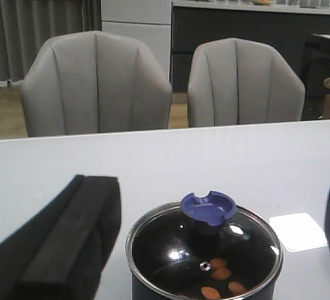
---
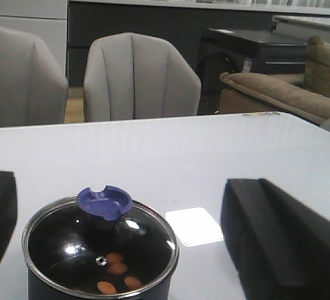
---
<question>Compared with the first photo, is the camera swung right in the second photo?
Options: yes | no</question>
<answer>yes</answer>
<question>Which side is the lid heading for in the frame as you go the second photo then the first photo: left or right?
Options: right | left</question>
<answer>right</answer>
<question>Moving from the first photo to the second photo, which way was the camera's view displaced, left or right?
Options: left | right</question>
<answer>right</answer>
